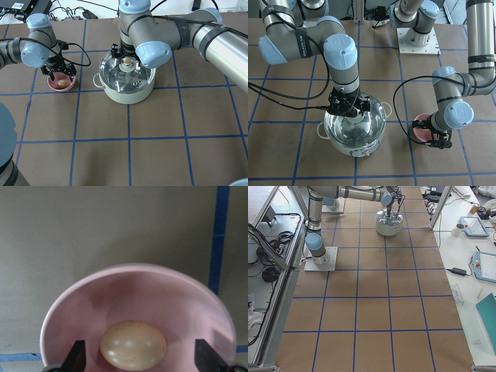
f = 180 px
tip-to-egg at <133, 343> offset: Left by 0.01 meters, up by 0.00 meters, back by 0.01 meters
